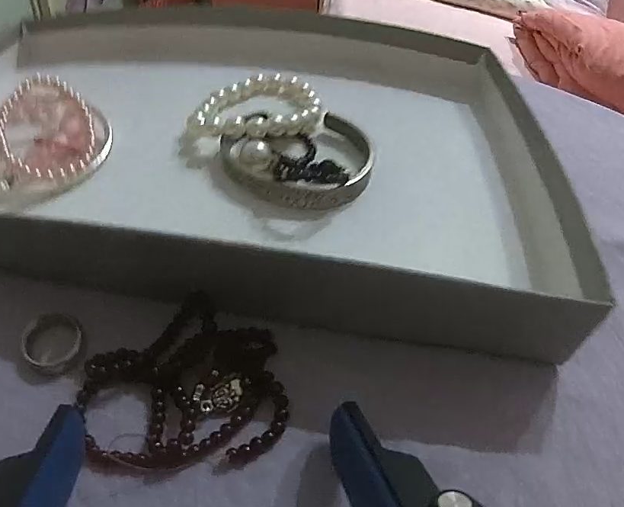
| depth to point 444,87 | 10.9 inches |
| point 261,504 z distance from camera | 4.3 inches |
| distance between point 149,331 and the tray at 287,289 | 1.8 inches |
